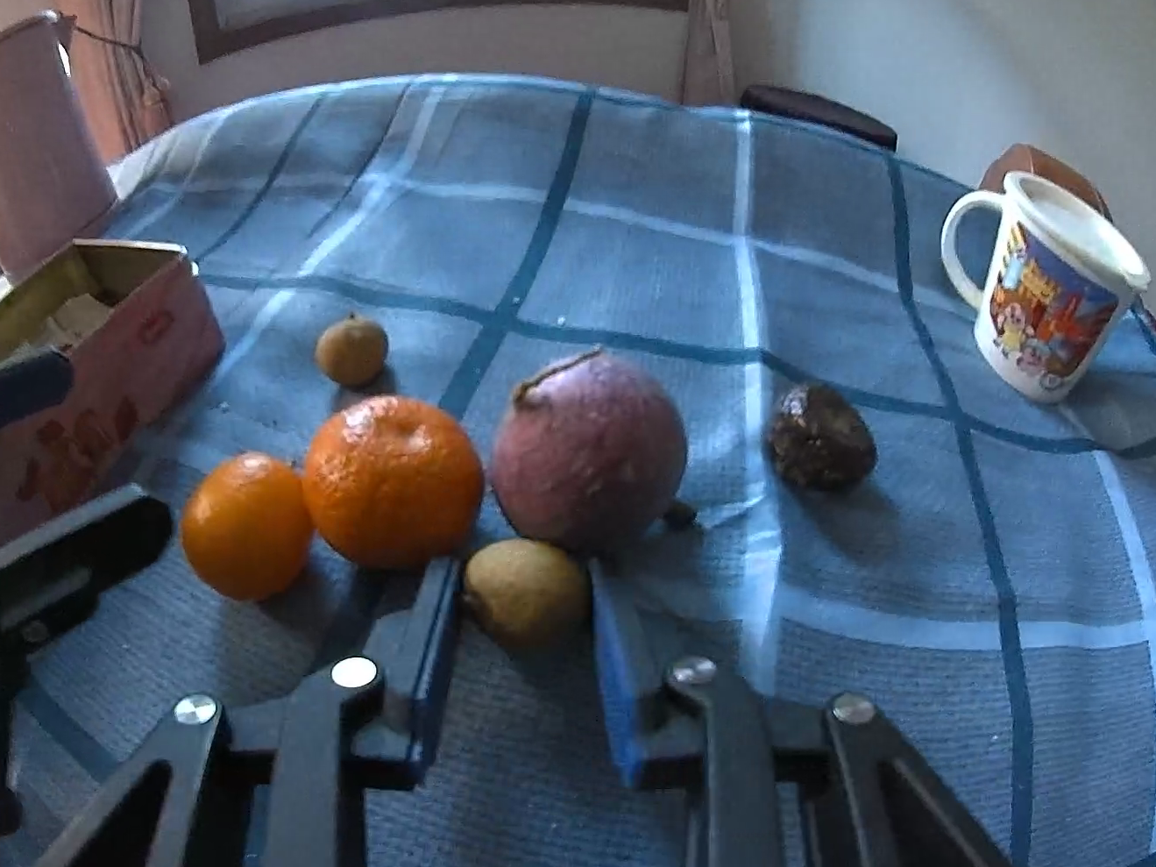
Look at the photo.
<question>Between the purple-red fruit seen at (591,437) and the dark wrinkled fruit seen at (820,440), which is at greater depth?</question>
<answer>Of the purple-red fruit seen at (591,437) and the dark wrinkled fruit seen at (820,440), the one with the larger depth is the dark wrinkled fruit.</answer>
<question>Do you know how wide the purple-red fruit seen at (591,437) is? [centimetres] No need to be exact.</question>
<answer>The purple-red fruit seen at (591,437) is roughly 4cm across.</answer>
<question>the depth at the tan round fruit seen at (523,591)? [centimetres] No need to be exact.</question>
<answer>Looking through the camera, the tan round fruit seen at (523,591) is about 11cm away.</answer>
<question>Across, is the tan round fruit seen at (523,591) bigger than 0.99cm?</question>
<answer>yes</answer>
